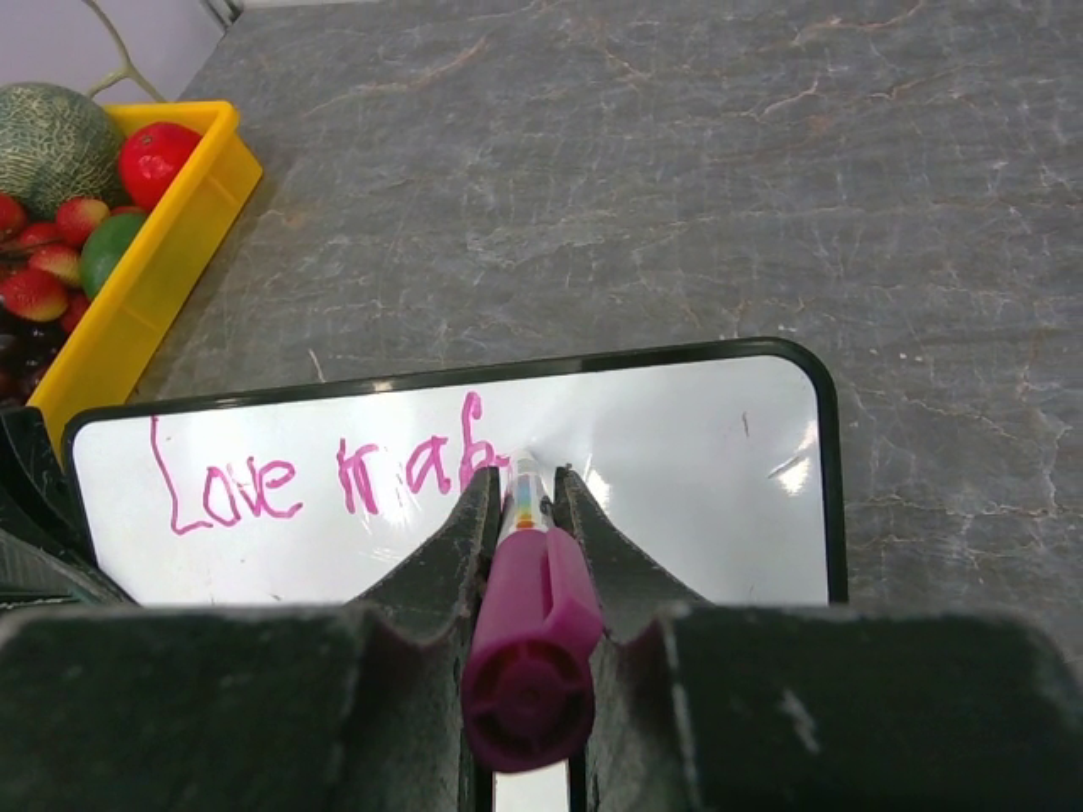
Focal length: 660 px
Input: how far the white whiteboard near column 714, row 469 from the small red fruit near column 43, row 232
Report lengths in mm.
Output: 558 millimetres
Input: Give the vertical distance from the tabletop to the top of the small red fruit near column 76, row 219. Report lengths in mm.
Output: 70 millimetres
